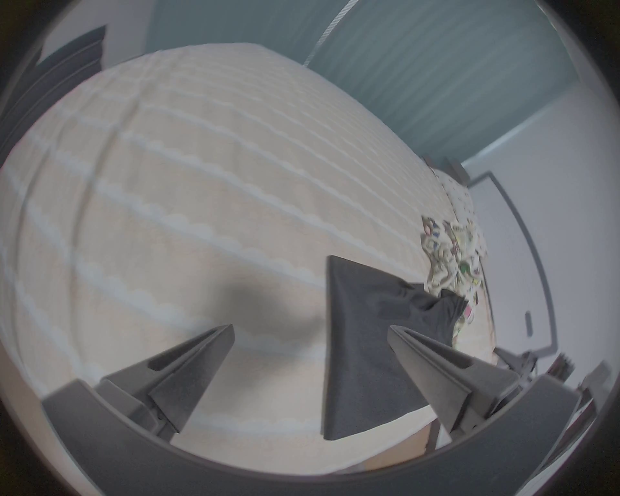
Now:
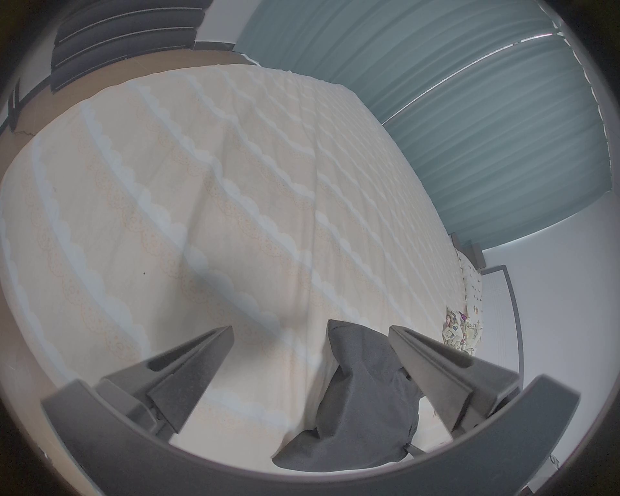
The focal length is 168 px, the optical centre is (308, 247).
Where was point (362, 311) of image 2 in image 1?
[170, 205]
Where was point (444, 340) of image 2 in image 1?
[428, 256]
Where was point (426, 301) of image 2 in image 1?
[368, 202]
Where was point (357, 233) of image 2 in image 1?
[182, 132]
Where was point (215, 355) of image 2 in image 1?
on the gripper
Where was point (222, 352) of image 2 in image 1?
on the gripper
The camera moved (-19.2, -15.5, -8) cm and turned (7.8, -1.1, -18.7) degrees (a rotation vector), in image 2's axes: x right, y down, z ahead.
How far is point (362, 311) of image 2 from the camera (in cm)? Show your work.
In image 1: (170, 205)
Lens distortion: too large to triangulate
Depth: about 22.5 cm
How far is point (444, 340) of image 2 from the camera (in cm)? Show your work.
In image 1: (428, 256)
Lens distortion: too large to triangulate
Depth: about 44.6 cm
